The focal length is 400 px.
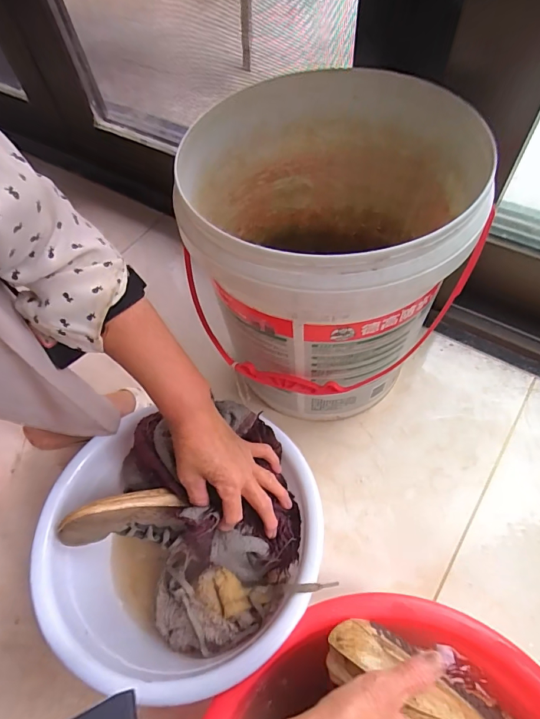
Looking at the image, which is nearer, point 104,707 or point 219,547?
point 104,707

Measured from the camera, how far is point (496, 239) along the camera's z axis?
0.612 meters

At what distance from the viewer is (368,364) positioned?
0.485 metres

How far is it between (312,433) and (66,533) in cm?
35.1

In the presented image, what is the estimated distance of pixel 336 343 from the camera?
434 mm

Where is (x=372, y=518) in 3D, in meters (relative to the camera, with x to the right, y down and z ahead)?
(0.142, 0.221, 0.535)

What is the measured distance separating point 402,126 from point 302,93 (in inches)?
4.93

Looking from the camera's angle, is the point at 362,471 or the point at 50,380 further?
the point at 362,471

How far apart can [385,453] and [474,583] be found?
0.636 feet

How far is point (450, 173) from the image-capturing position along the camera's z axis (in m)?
0.502

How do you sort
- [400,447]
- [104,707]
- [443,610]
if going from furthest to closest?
[400,447]
[443,610]
[104,707]

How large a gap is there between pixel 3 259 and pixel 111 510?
27.0 centimetres

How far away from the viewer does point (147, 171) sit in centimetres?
90.6

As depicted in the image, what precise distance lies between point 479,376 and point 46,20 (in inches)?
37.64

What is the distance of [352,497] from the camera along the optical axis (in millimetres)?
553

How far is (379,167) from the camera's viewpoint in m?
0.563

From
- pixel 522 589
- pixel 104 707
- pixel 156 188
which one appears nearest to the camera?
pixel 104 707

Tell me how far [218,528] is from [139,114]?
114.1cm

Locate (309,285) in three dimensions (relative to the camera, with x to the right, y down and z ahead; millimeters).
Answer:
(33, -61, 345)

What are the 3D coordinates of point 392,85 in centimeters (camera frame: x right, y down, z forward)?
(13.8, -30.4, 47.6)

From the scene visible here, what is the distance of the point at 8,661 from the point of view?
18.17 inches

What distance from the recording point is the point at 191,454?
0.390 m
